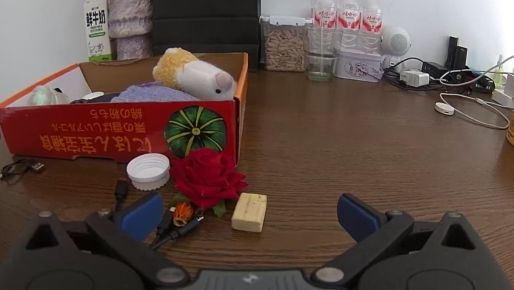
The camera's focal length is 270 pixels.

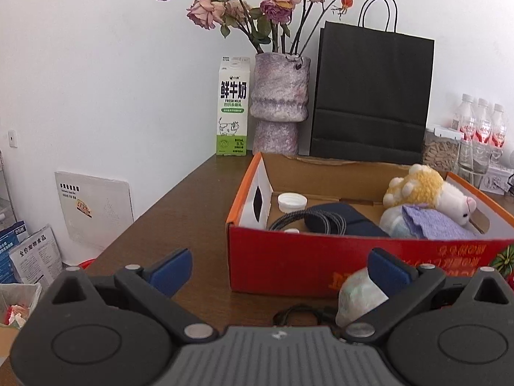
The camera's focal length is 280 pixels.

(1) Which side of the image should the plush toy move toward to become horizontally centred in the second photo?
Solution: left
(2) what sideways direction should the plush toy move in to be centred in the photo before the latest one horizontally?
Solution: right
